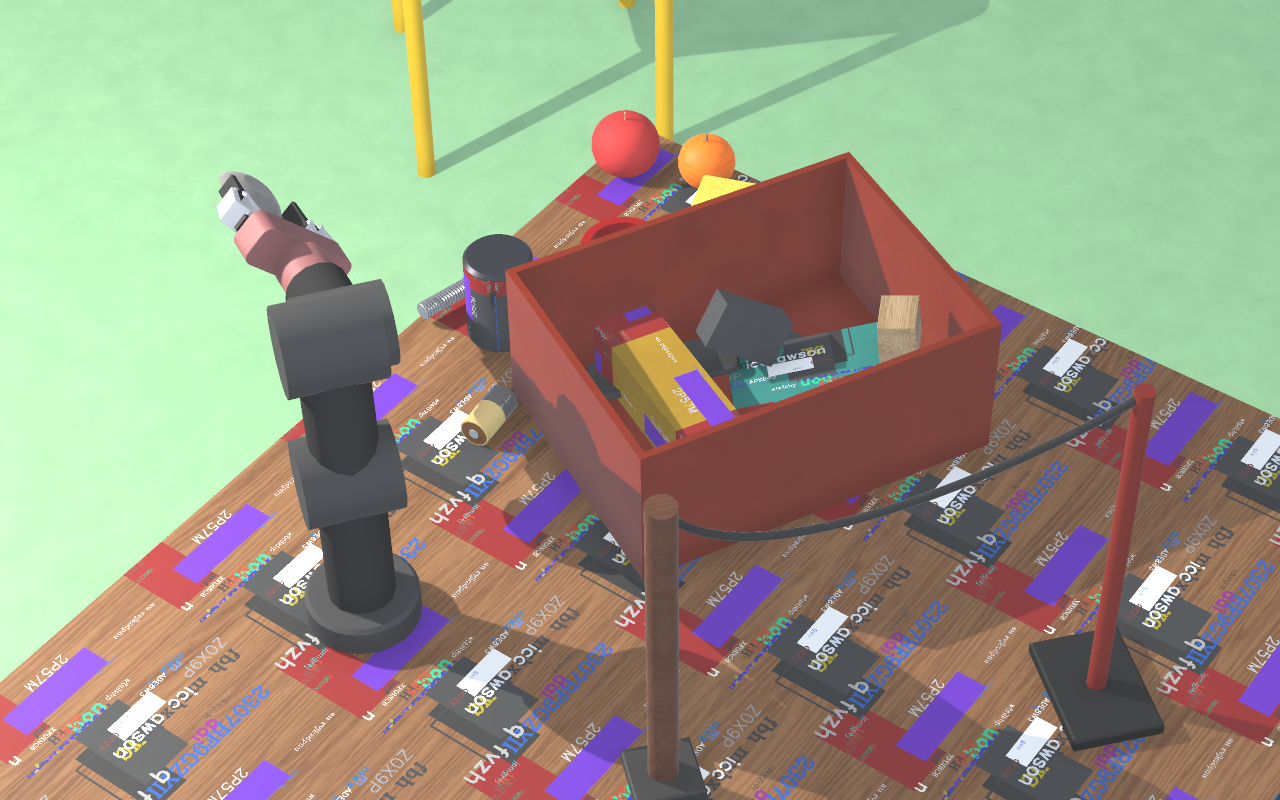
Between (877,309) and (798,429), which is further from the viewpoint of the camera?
(877,309)

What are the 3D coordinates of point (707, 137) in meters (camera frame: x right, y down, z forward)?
(0.076, -0.295, 3.055)

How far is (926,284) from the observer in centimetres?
278.9

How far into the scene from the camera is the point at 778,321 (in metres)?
2.75

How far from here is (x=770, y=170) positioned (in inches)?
168.35

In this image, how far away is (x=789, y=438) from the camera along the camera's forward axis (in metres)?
2.64

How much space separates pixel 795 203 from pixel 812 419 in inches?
12.84

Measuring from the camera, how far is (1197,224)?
164.31 inches

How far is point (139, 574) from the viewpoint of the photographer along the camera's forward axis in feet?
8.82

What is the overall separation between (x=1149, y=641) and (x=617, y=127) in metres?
0.87

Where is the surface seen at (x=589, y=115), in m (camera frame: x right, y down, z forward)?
(-0.081, -0.458, 4.378)

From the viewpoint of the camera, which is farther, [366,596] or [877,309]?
[877,309]

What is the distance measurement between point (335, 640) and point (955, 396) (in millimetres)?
661

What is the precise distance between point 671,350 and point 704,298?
16.4cm

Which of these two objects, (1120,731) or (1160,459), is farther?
(1160,459)

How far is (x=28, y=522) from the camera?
3761 millimetres

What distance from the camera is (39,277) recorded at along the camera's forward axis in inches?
162.14
